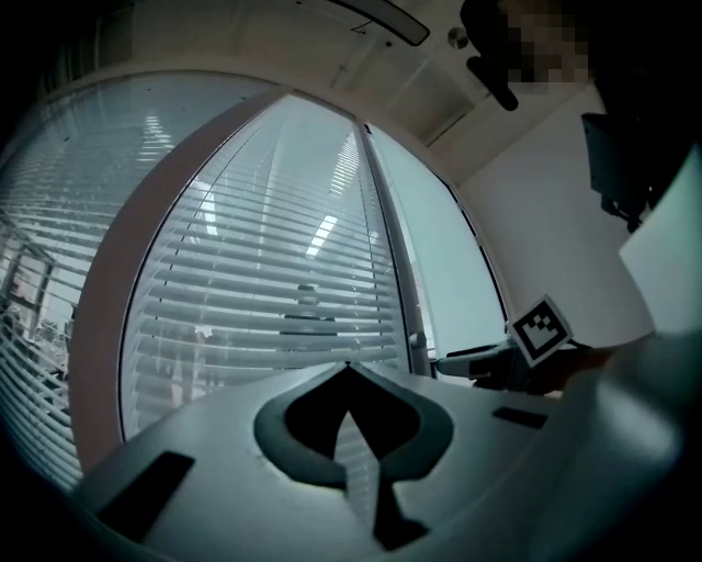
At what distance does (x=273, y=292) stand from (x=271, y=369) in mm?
96

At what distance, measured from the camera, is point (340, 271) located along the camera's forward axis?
0.904 feet

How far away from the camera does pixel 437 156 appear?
1713mm

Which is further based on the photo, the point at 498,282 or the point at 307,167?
the point at 498,282

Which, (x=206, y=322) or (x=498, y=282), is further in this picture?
(x=498, y=282)

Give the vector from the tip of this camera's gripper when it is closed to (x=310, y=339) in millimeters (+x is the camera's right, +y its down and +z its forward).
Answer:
(-60, 25, 100)

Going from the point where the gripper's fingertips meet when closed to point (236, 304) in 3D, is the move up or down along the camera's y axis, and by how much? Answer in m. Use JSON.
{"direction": "up", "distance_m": 0.024}

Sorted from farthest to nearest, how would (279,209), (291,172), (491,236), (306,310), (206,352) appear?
(491,236), (291,172), (279,209), (306,310), (206,352)

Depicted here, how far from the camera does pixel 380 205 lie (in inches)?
16.03

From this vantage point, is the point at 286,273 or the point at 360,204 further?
the point at 360,204

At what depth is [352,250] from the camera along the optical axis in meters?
0.308

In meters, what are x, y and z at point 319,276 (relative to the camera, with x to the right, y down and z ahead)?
(-0.047, -0.007, 0.252)

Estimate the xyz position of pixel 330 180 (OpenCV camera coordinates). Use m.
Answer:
(-0.047, -0.240, 0.359)

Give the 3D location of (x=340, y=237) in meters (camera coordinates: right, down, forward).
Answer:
(-0.019, -0.081, 0.305)

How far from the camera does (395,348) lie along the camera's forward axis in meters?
0.271

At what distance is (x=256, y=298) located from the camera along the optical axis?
0.633 ft

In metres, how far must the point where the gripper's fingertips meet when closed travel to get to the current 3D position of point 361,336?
0.144

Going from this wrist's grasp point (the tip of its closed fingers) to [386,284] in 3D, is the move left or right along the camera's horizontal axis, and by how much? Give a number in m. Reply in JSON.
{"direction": "right", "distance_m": 0.062}

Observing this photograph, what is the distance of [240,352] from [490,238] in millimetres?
1588

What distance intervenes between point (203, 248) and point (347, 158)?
0.469 meters

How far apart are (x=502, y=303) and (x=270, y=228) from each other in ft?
3.815

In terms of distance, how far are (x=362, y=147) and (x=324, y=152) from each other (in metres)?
0.244

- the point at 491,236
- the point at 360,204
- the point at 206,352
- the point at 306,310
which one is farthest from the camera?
the point at 491,236

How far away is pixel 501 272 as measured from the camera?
37.13 inches

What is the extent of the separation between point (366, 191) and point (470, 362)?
440mm

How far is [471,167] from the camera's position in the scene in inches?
51.40

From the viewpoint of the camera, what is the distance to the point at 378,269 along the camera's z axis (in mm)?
322
